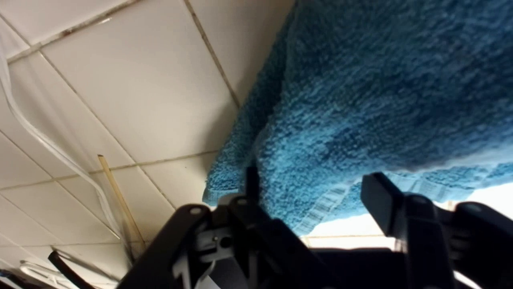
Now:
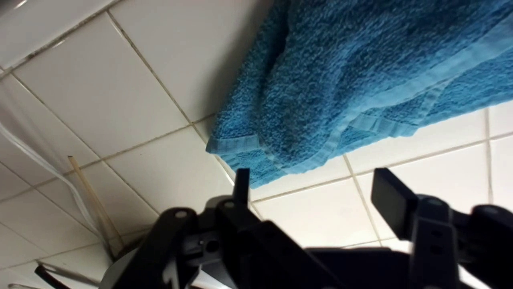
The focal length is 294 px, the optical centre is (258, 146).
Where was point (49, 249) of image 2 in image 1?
[65, 238]
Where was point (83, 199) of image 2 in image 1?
[108, 200]
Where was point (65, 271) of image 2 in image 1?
[79, 260]
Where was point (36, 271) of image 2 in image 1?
[49, 257]
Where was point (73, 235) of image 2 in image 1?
[93, 231]
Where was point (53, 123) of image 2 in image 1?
[84, 116]
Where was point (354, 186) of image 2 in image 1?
hidden
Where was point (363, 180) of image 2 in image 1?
hidden
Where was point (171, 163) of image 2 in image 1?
hidden
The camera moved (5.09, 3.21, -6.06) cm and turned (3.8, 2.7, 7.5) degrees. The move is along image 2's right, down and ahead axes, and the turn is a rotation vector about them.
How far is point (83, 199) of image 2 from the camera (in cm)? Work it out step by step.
Match in image 1: (108, 200)
Lens distortion: small
With the camera's turn undone = (108, 200) rotated by (-3.8, -2.7, -7.5) degrees = (97, 243)
Disparity in y = 243 − 199 = 44 px
Pixels from centre = 243 − 146 = 97 px
Depth = (focal length × move down − pixels from centre × move ahead) / disparity = (294 × 3.21 − 97 × (-6.06)) / 44 = (943.74 − (-587.82)) / 44 = 1531.56 / 44 = 34.8 cm
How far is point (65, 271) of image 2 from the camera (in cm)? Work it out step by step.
Match in image 1: (79, 260)
Lens distortion: small
With the camera's turn undone = (79, 260) rotated by (-3.8, -2.7, -7.5) degrees = (72, 312)
Disparity in y = 312 − 271 = 41 px
Pixels from centre = 312 − 146 = 166 px
Depth = (focal length × move down − pixels from centre × move ahead) / disparity = (294 × 3.21 − 166 × (-6.06)) / 41 = (943.74 − (-1005.96)) / 41 = 1949.7 / 41 = 47.6 cm
